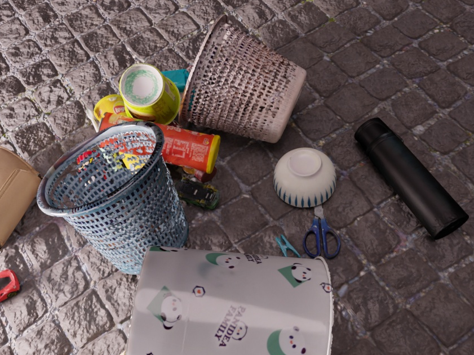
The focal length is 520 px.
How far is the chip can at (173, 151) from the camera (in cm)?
94.3
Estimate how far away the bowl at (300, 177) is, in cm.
95.0
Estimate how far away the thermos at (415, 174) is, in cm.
93.4
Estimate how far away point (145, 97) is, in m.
0.900
